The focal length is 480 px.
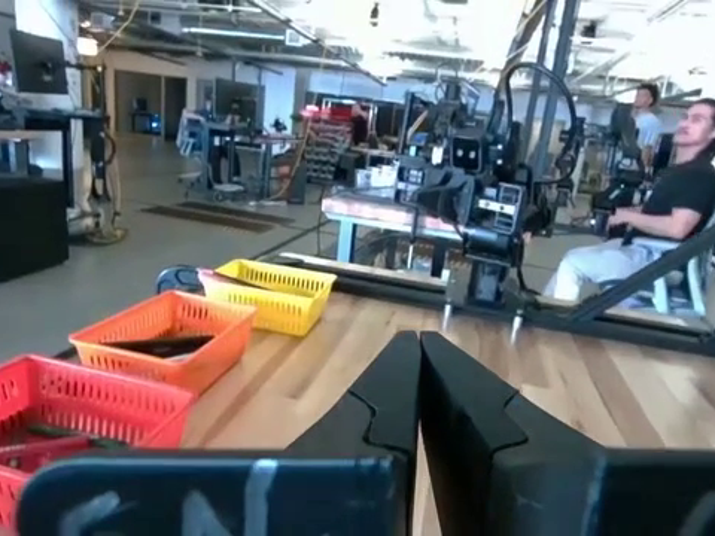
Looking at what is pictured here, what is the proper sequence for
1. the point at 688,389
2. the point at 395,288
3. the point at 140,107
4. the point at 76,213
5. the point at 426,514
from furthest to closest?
1. the point at 140,107
2. the point at 76,213
3. the point at 395,288
4. the point at 688,389
5. the point at 426,514

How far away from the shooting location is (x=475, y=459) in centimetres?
6.5

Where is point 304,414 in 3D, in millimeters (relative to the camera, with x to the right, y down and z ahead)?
(-49, 138, 455)

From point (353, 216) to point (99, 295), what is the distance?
1.915 meters

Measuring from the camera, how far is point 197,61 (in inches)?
194.92

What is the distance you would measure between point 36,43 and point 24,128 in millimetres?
603

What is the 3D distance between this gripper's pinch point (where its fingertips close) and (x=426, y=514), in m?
0.289

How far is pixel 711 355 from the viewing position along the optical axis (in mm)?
685

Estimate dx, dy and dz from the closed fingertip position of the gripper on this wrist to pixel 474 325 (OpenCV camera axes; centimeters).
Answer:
(16.2, 6.7, 61.5)

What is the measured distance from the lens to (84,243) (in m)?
3.923

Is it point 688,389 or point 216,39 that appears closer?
point 688,389

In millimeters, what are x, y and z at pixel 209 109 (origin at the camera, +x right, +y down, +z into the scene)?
(-1503, -1614, 4992)

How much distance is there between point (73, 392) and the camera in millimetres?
388

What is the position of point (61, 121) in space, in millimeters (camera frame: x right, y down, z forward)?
(-2258, -1121, 3785)

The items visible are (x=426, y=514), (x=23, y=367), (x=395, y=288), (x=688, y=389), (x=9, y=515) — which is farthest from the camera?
(x=395, y=288)

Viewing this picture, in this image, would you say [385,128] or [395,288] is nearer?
[395,288]

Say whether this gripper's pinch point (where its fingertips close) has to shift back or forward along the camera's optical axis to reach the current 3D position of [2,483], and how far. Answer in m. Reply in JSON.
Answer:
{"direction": "forward", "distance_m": 0.169}

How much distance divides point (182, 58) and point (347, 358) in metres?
5.227

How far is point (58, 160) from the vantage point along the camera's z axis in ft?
12.590

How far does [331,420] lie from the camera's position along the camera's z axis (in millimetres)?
66

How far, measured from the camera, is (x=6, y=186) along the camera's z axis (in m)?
2.944

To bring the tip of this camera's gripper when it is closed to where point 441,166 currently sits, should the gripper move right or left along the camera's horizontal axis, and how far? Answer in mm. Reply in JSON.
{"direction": "right", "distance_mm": 99}

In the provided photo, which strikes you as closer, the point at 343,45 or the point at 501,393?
the point at 501,393

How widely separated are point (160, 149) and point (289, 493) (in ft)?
19.435

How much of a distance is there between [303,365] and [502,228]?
0.344 meters

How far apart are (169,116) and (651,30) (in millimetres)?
4710

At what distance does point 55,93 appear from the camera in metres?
3.682
